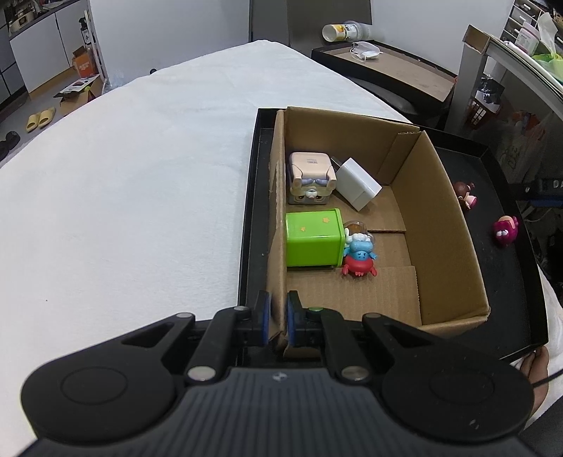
### When passing the blue-and-red crab toy over to the doll, does the object travel rightward in the photo?
Yes

### If the wrist camera rolled 180 degrees about its lens axis, on which side of the blue-and-red crab toy would the doll appear, left or right?
Left

### In standard image coordinates, is the x value of the cardboard box at 440,225 greater than half the image width?
Yes

### To push the cardboard box at 440,225 off the nearer of the photo's left and right edges, which side of it do I poke, right or left?
Left

